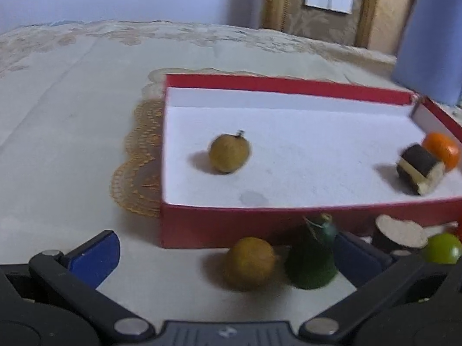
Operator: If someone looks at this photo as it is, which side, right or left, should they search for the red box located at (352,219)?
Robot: Right.
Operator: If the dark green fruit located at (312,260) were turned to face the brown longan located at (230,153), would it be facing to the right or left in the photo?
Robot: Left.
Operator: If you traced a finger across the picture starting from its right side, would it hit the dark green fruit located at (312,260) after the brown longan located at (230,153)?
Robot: No.
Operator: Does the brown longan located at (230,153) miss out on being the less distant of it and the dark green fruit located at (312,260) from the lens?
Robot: Yes.
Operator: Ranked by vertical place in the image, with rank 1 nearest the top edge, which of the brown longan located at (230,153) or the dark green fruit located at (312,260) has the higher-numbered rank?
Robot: The dark green fruit.
